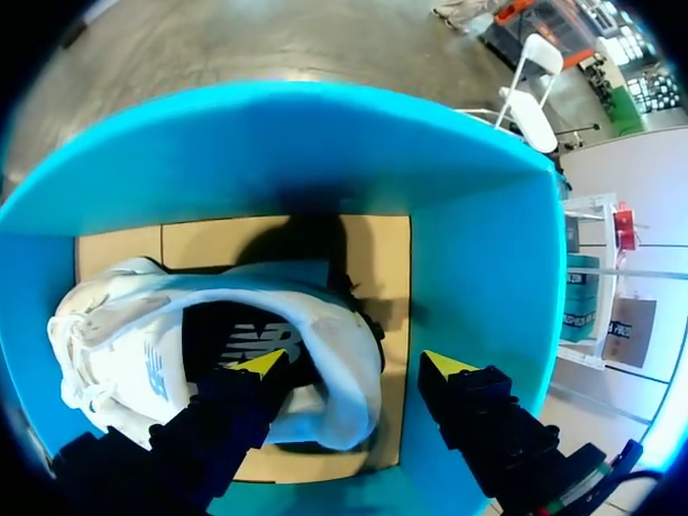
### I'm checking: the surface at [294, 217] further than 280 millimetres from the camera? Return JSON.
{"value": false}

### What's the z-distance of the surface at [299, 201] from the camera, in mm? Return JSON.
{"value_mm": 135}

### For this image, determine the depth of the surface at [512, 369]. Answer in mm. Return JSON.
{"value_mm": 85}

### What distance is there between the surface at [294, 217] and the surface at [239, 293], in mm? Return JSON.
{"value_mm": 101}

